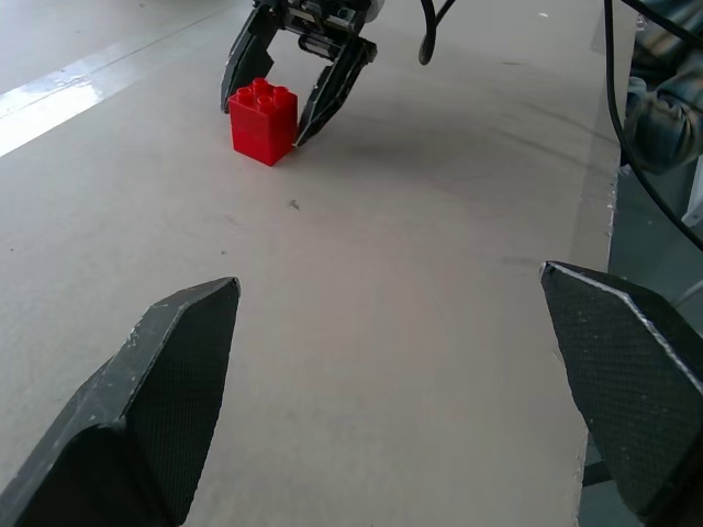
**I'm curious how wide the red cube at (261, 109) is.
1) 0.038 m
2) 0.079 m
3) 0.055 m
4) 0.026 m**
1

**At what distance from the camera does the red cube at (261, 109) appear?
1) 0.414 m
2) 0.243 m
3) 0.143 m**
2

